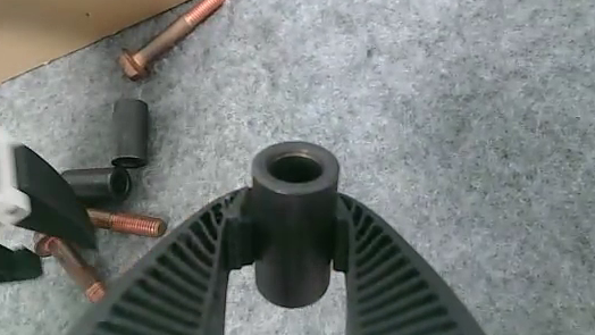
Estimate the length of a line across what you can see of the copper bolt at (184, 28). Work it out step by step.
True size ~ 6.7 cm
Edge pixels: (124, 70), (223, 3)
Size in pixels = sqrt((223 - 124)**2 + (70 - 3)**2) = 120 px
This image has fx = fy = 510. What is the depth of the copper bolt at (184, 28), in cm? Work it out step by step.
Depth = focal length * true size / size in pixels = 510 * 6.7 / 120 = 28.5 cm
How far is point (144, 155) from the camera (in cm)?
26.6
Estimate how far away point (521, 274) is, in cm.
20.2
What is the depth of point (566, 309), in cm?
19.3
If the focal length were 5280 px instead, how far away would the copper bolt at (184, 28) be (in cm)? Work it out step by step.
Depth = focal length * true size / size in pixels = 5280 * 6.7 / 120 = 294.8 cm
